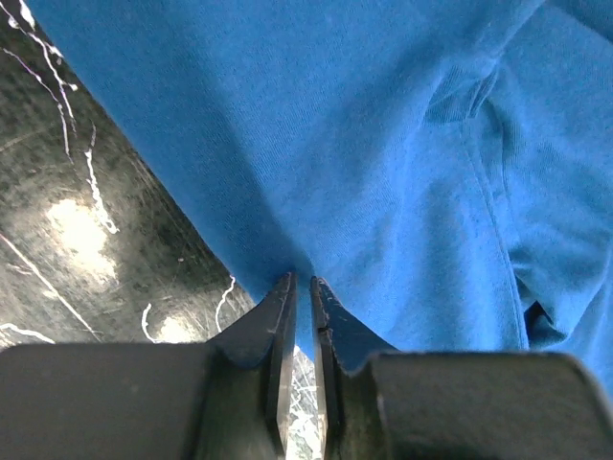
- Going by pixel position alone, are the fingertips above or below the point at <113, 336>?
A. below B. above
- B
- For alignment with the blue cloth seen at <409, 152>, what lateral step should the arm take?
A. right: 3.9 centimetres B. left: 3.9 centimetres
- A
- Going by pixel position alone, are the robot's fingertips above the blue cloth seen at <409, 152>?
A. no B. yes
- A
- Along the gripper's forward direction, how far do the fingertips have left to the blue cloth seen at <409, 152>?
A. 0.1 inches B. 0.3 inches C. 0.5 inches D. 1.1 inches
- D
